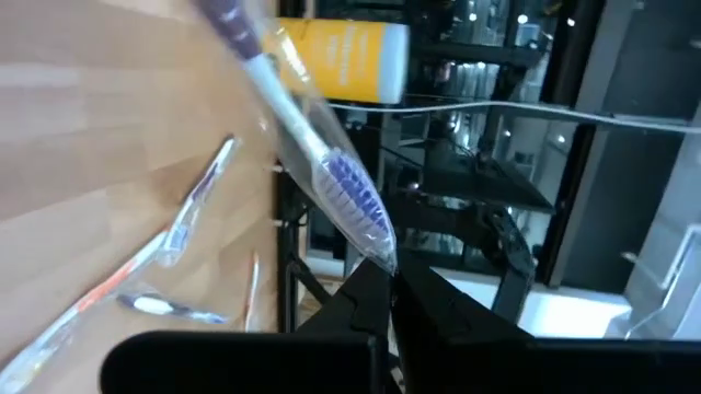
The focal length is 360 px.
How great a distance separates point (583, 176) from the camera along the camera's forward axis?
3104 millimetres

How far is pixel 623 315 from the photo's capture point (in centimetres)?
320.5

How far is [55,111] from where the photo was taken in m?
0.24

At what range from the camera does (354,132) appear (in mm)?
1024

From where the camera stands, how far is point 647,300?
9.854 ft

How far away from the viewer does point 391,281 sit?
0.09 meters

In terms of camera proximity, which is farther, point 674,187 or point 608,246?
point 608,246

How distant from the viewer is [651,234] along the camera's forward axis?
120.18 inches

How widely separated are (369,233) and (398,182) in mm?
1035

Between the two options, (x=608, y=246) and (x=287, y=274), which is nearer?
(x=287, y=274)

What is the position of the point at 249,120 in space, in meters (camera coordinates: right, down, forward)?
(-0.152, -0.116, 0.516)

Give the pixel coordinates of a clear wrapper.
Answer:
(328, 174)

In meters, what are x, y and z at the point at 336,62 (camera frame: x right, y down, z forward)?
(-0.022, -0.183, 0.469)

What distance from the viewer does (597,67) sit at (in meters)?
2.77

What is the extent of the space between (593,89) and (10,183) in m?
3.50

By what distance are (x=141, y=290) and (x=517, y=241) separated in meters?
0.54

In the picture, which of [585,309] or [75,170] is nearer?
[75,170]

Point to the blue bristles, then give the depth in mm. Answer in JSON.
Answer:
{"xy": [374, 246], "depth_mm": 97}

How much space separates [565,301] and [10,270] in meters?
3.94
